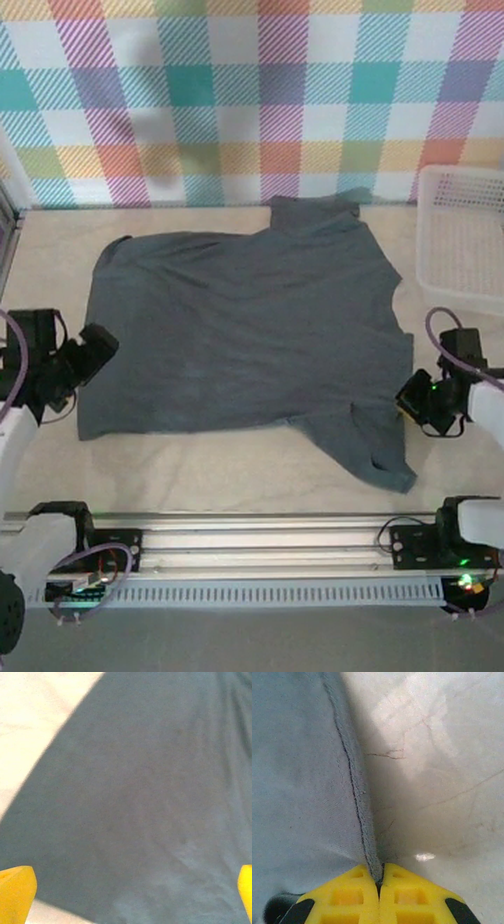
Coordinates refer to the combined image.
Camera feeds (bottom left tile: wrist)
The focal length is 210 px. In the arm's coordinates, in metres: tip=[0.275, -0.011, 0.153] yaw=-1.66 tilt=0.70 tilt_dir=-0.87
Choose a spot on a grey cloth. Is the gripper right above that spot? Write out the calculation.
Grey cloth: pixel (169, 787)
Spot straight below the gripper: (73, 833)
Gap right in the image ~ 0.123 m
Gap up in the image ~ 0.051 m
Image right, in the arm's axes = (cos(yaw), sin(yaw)) = (cos(-1.66), sin(-1.66)) = (-0.089, -0.996)
Image up, in the arm's axes = (-sin(yaw), cos(yaw)) = (0.996, -0.089)
Move = gap right * image right + gap up * image up = 0.123 * (-0.089, -0.996) + 0.051 * (0.996, -0.089) = (0.040, -0.127) m
New position = tip + move = (0.275, -0.011) + (0.040, -0.127) = (0.315, -0.138) m
Length of the move = sqrt(0.040**2 + (-0.127)**2) = 0.133 m
Lined up (within 0.02 m)? 0.133 >= 0.02, so no
